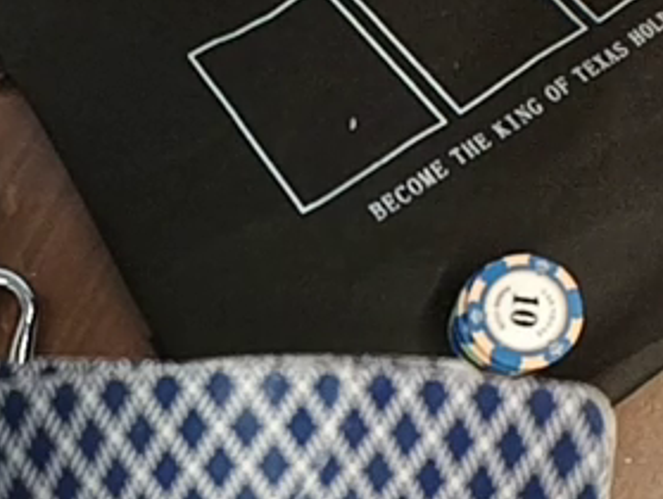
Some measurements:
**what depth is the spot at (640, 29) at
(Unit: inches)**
12.7 inches

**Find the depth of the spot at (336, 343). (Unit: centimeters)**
29.3 centimeters

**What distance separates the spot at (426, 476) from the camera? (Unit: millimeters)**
55 millimeters

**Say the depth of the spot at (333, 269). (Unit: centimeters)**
30.5 centimeters

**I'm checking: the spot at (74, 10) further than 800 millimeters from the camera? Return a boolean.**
false

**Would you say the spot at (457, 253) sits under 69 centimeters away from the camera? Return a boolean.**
true

